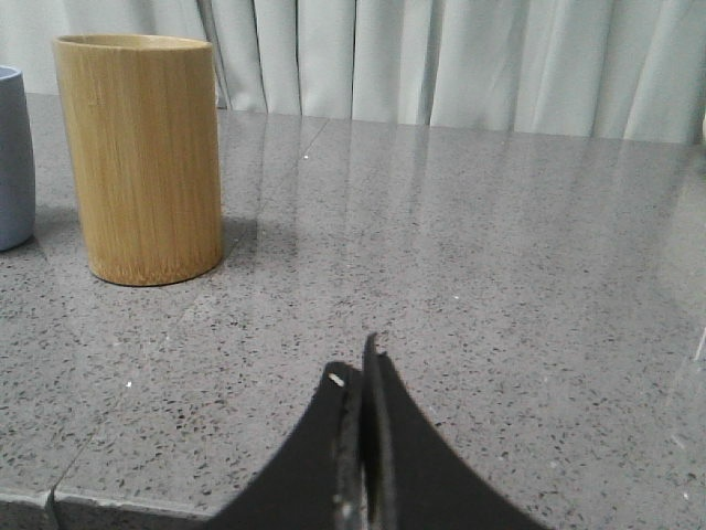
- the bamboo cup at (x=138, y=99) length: 15 centimeters
